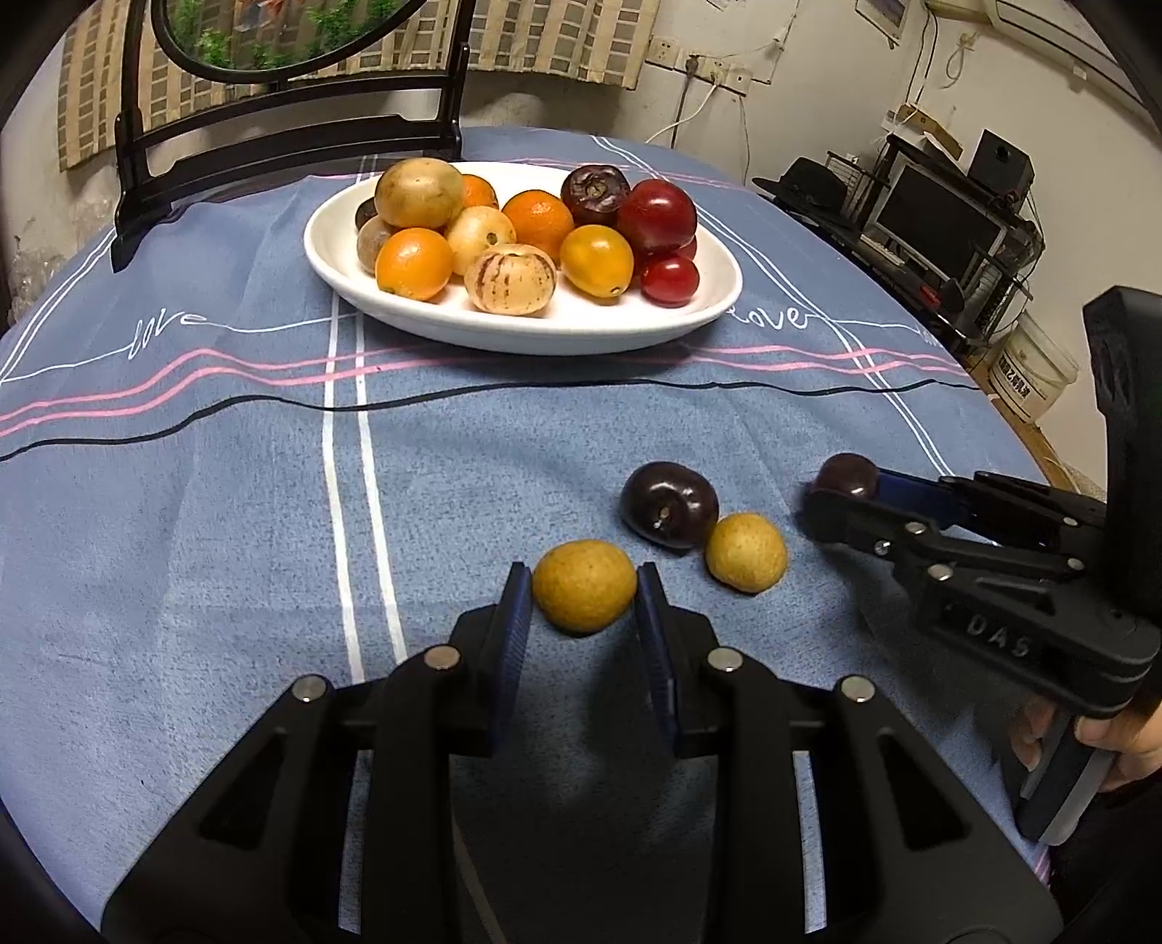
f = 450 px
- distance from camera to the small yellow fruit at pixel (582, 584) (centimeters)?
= 11.0
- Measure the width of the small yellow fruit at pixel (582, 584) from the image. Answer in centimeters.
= 2.8
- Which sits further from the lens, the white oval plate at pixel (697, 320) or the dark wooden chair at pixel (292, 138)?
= dark wooden chair
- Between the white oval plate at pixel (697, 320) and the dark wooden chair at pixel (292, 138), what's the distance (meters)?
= 0.416
